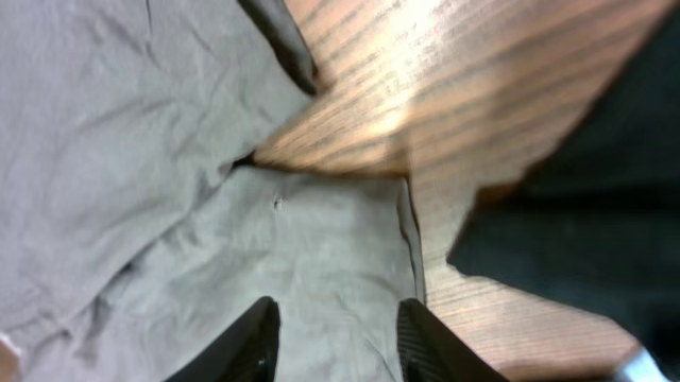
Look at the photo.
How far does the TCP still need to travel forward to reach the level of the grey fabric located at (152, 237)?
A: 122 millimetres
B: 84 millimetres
A
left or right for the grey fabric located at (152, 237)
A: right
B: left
B
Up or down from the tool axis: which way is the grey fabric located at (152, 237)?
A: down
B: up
A
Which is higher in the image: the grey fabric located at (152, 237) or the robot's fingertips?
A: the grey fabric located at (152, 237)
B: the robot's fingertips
A
